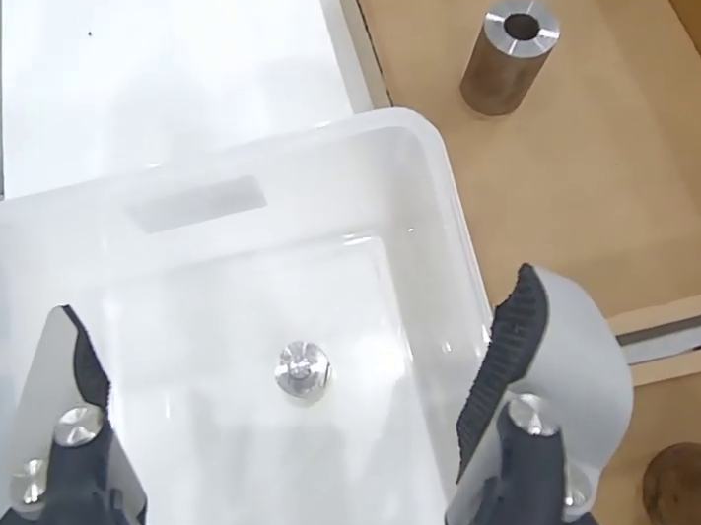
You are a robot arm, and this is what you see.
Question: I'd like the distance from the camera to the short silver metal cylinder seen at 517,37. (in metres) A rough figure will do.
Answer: 0.24 metres.

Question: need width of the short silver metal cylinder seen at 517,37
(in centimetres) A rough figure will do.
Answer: 4 centimetres.

